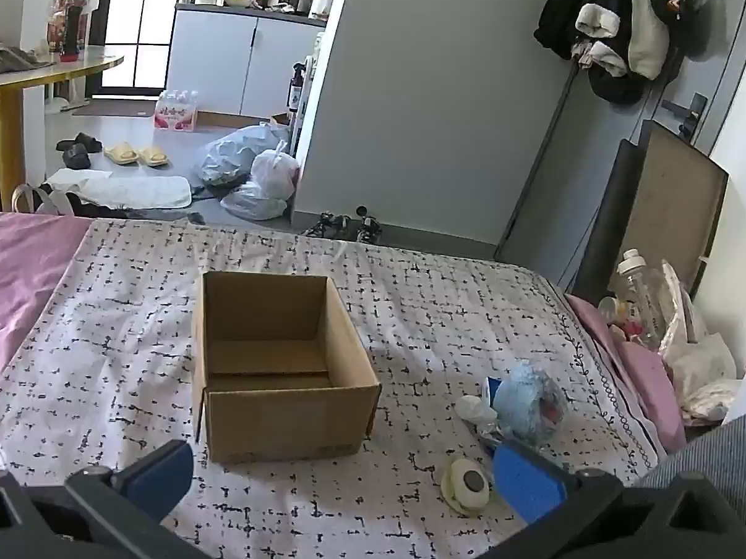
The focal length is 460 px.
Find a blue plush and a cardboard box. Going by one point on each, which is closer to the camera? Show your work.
Blue plush: at (531, 406), depth ~ 50.9 cm
Cardboard box: at (321, 400), depth ~ 39.7 cm
Depths: 39.7 < 50.9
Closer: cardboard box
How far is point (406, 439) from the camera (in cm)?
50.3
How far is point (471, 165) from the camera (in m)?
1.727
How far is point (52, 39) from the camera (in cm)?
77.4
